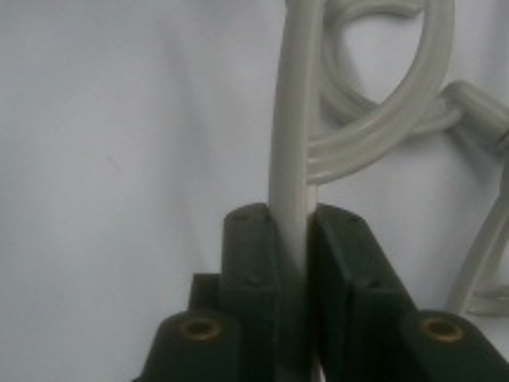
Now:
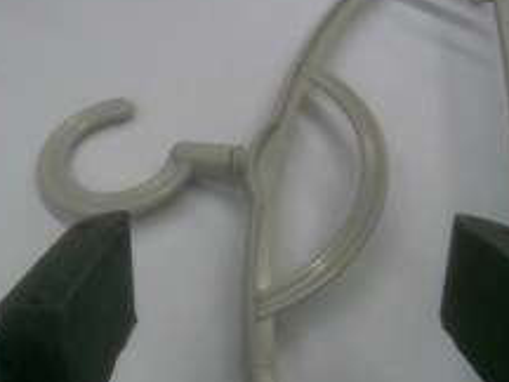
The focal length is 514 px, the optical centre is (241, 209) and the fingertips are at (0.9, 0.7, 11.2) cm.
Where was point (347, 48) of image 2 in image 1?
out of view
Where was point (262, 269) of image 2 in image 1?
[488, 269]
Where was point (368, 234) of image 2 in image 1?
out of view
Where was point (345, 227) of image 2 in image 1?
out of view
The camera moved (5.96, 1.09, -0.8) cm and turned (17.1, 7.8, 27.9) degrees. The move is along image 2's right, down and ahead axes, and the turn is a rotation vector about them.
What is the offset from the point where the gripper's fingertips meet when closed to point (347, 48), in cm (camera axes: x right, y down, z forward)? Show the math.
In image 1: out of view, so can't triangulate
Depth by eye ~ 25.8 cm
Right of the camera = (x - centre x) * depth / focal length = (347 - 241) * 25.8 / 514 = 5.3 cm
Down from the camera = (y - centre y) * depth / focal length = (48 - 209) * 25.8 / 514 = -8.1 cm
Offset = (right, down, depth) - fingertips = (5.3, -8.1, 25.8) - (0.9, 0.7, 11.2) = (4.4, -8.8, 14.6) cm
If I closed now, would that point be between the fingertips? no
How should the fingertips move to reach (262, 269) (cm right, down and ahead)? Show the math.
In image 1: (488, 269)
Lens distortion: small
Without the rotation = (488, 269) rotated by (-17.1, -7.8, -27.9) degrees = (453, 311)
Parallax in x = 453 - 262 = 191 px
Pixels from centre = 453 - 241 = 212 px
Depth = (focal length * move right - pixels from centre * move ahead) / parallax = (514 * 5.96 - 212 * (-0.8)) / 191 = (3063.44 - (-169.6)) / 191 = 3233.04 / 191 = 16.9 cm
Right of the camera = (x - centre x) * depth / focal length = (262 - 241) * 16.9 / 514 = 0.7 cm
Down from the camera = (y - centre y) * depth / focal length = (269 - 209) * 16.9 / 514 = 2.0 cm
Offset = (right, down, depth) - fingertips = (0.7, 2.0, 16.9) - (0.9, 0.7, 11.2) = (-0.2, 1.3, 5.7) cm
If I closed now, would that point be between the fingertips? no
